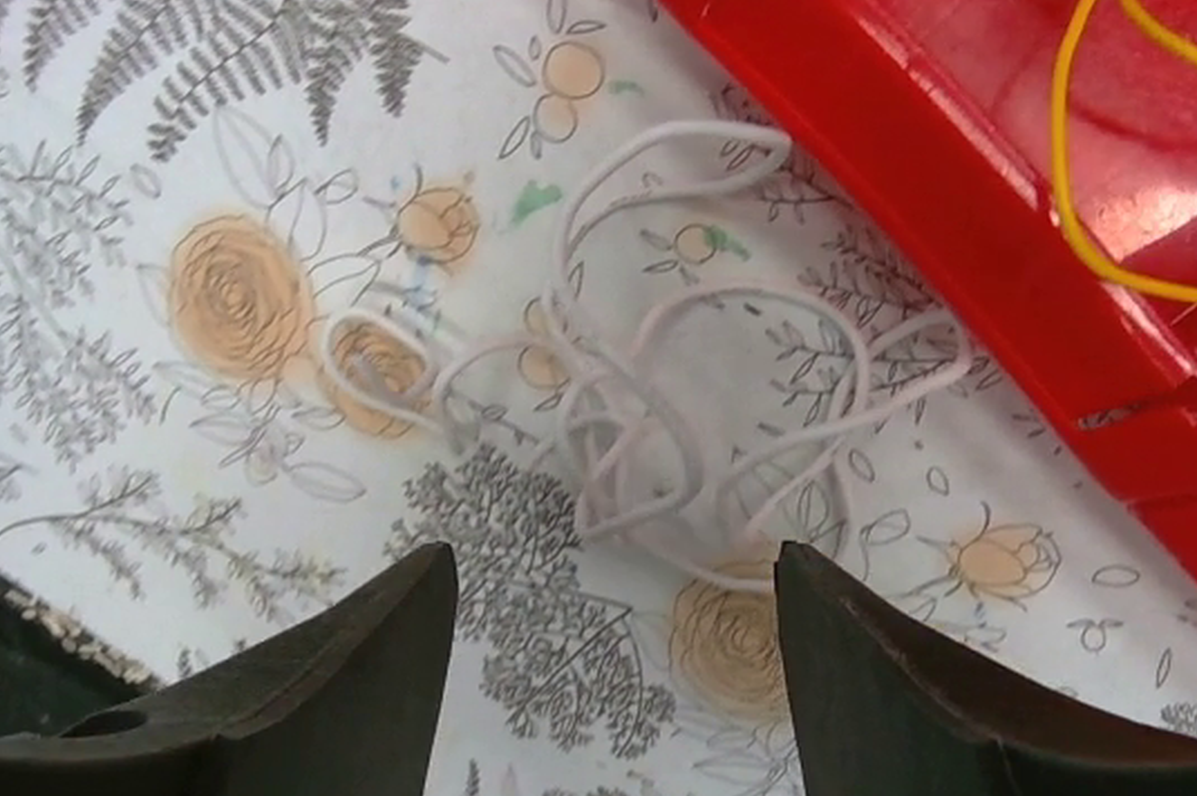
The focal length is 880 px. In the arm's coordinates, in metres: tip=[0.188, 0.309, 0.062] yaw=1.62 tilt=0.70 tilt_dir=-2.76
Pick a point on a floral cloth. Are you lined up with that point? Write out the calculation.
Floral cloth: pixel (202, 130)
Spot straight below the gripper: (675, 496)
Gap right in the picture ≈ -0.112 m
Gap up in the picture ≈ 0.082 m
Picture right, in the arm's axes = (cos(yaw), sin(yaw)) = (cos(1.62), sin(1.62)) = (-0.049, 0.999)
Picture up, in the arm's axes = (-sin(yaw), cos(yaw)) = (-0.999, -0.049)
Move = gap right × picture right + gap up × picture up = -0.112 × (-0.049, 0.999) + 0.082 × (-0.999, -0.049) = (-0.076, -0.116) m
Target = tip + move = (0.188, 0.309) + (-0.076, -0.116) = (0.112, 0.193) m
Distance to move = √((-0.076)² + (-0.116)²) = 0.139 m
Lined up (within 0.02 m)? 0.139 ≥ 0.02, so no
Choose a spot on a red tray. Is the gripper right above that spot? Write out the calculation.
Red tray: pixel (893, 32)
Spot straight below the gripper: (675, 496)
Gap right in the picture ≈ 0.040 m
Gap up in the picture ≈ 0.083 m
Picture right, in the arm's axes = (cos(yaw), sin(yaw)) = (cos(1.62), sin(1.62)) = (-0.049, 0.999)
Picture up, in the arm's axes = (-sin(yaw), cos(yaw)) = (-0.999, -0.049)
Move = gap right × picture right + gap up × picture up = 0.040 × (-0.049, 0.999) + 0.083 × (-0.999, -0.049) = (-0.085, 0.036) m
Target = tip + move = (0.188, 0.309) + (-0.085, 0.036) = (0.103, 0.345) m
Distance to move = √((-0.085)² + 0.036²) = 0.092 m
Lined up (within 0.02 m)? 0.092 ≥ 0.02, so no
